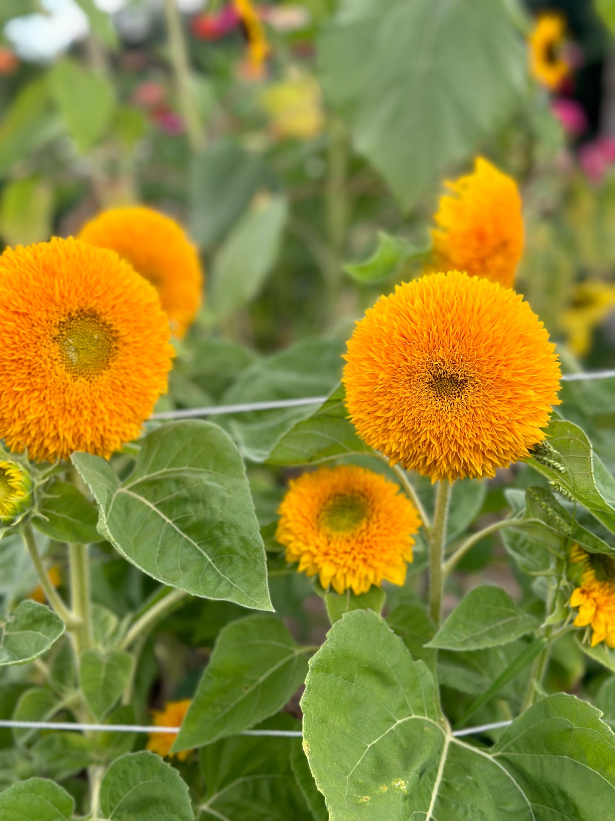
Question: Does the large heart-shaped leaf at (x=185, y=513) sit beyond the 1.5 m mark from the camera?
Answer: No.

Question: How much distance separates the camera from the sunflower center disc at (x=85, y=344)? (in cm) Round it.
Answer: 71 cm.

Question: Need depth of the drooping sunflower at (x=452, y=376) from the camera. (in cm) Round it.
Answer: 65 cm.

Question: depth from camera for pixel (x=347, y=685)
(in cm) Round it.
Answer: 68 cm.

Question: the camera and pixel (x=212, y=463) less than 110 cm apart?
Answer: Yes.

